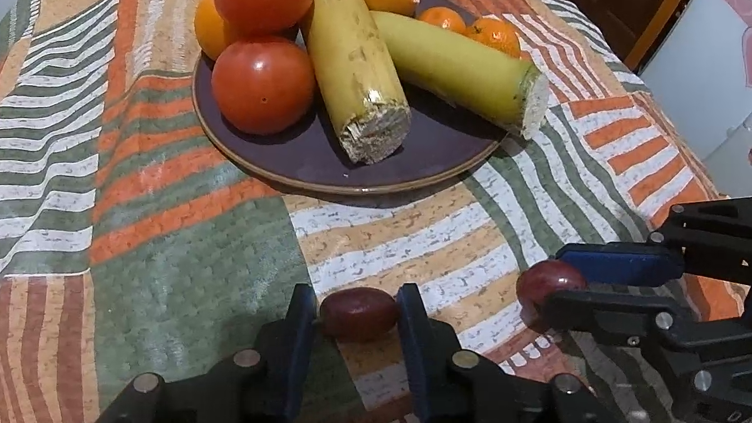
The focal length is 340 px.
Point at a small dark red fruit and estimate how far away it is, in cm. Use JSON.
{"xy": [359, 313], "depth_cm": 11.3}
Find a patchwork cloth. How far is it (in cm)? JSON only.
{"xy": [79, 161], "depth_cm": 15.5}
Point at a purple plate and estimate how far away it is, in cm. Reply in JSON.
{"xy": [334, 169], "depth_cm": 15.0}
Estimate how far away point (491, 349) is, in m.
0.12
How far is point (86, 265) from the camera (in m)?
0.13
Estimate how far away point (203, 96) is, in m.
0.16
